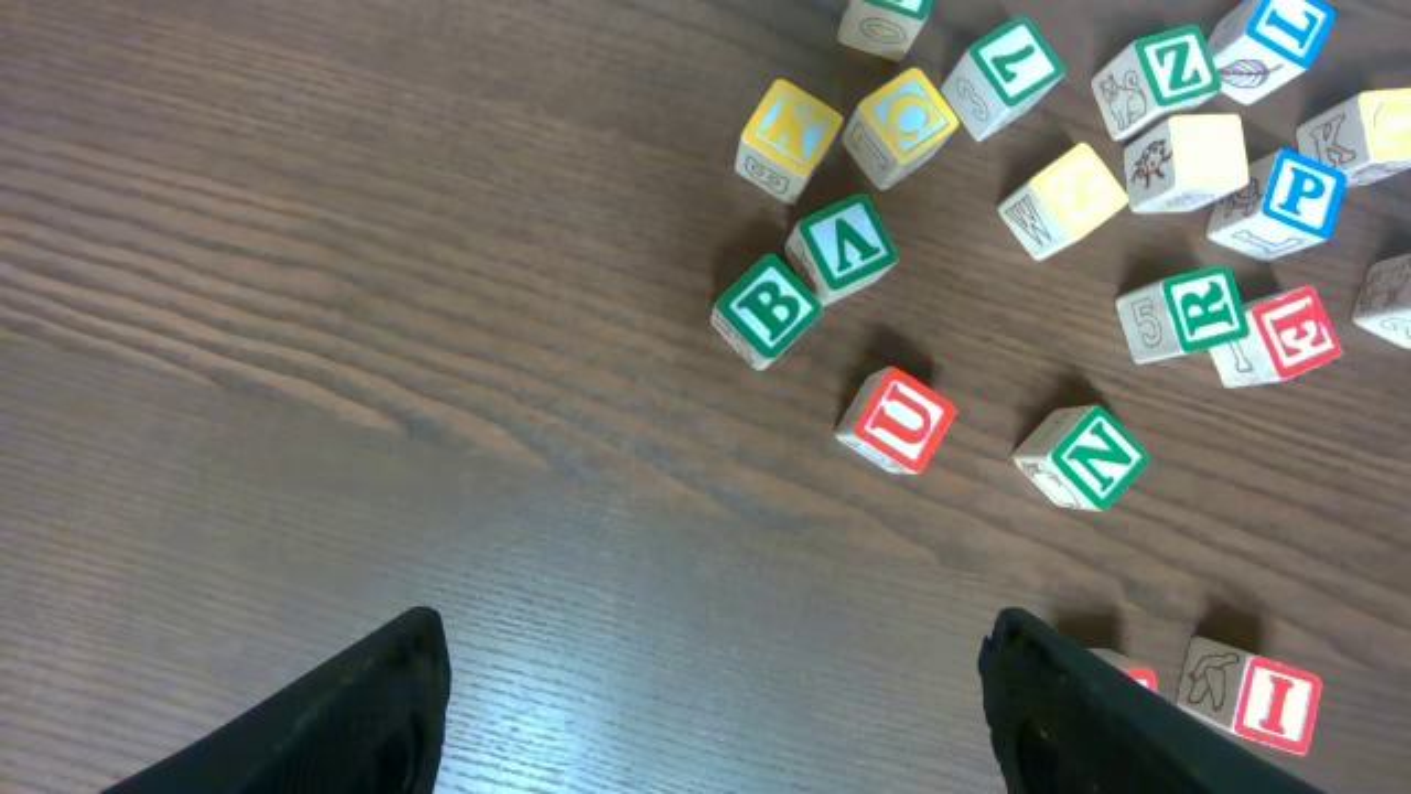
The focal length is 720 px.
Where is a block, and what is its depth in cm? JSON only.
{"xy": [790, 131], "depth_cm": 27.2}
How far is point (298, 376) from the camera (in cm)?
28.4
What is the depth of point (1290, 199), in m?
0.281
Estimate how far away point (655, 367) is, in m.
0.292
